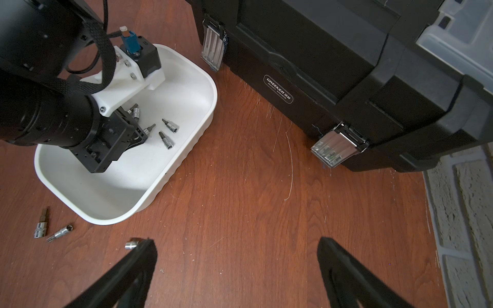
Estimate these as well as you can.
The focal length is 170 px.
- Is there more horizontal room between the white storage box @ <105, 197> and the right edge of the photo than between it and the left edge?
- yes
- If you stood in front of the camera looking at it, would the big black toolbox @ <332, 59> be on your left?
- yes
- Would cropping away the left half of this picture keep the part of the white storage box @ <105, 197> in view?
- no
